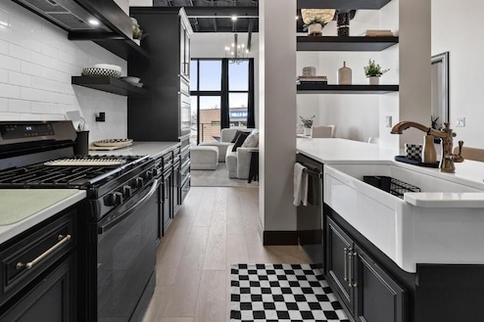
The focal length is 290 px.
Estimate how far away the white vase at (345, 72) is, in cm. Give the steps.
Opposite edges: (344, 60), (344, 85)
Real size ≈ 24.8 cm
Size in pixels = 85 - 60 = 25 px
Distance = focal length * real size / size in pixels = 290 * 24.8 / 25 = 287.7 cm
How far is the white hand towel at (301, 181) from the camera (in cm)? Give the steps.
Opposite edges: (299, 162), (298, 206)
Real size ≈ 37.0 cm
Size in pixels = sqrt((299 - 298)^2 + (206 - 162)^2) = 44 px
Distance = focal length * real size / size in pixels = 290 * 37.0 / 44 = 243.9 cm
